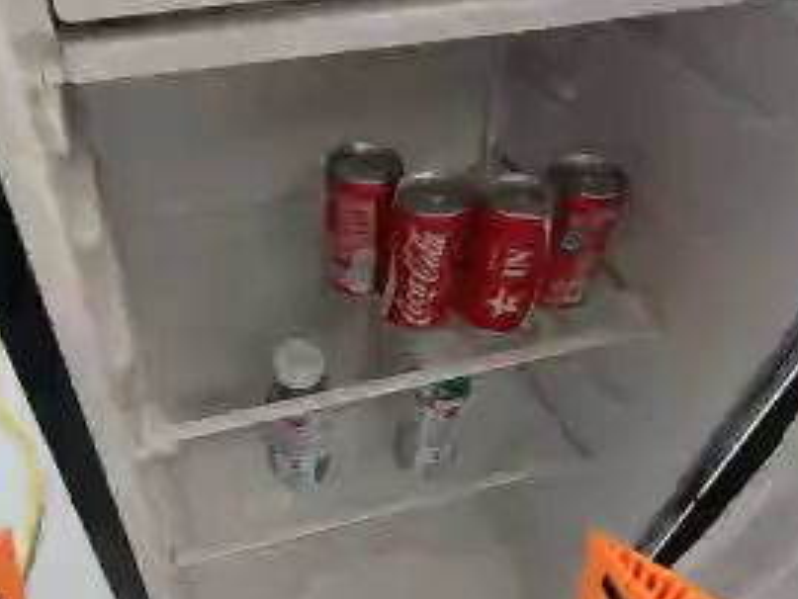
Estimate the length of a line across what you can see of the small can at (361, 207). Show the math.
True size ≈ 10.9 cm
Endpoints: (356, 295), (366, 144)
Apparent size = √((366 − 356)² + (295 − 144)²) = 151 px
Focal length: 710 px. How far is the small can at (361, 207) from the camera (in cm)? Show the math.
Distance from the camera = focal length × true size / apparent size = 710 × 10.9 / 151 = 51.3 cm
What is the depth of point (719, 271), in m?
0.47
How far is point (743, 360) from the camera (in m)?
0.47
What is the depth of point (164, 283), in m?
0.69
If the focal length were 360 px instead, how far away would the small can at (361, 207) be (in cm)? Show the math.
Distance from the camera = focal length × true size / apparent size = 360 × 10.9 / 151 = 26.0 cm
